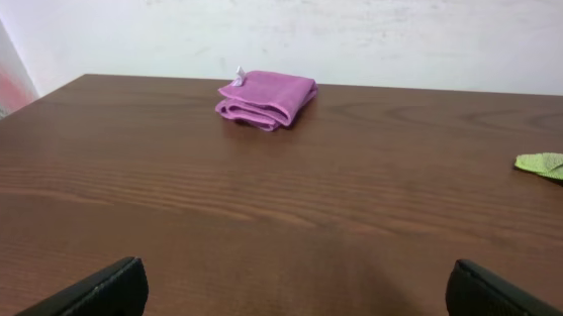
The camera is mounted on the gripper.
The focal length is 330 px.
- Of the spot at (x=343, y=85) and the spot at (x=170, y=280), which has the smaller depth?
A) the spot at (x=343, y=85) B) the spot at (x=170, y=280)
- B
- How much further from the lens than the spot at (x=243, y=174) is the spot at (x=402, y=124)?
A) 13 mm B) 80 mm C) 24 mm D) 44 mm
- B
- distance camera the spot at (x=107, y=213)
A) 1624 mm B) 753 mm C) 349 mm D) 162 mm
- C
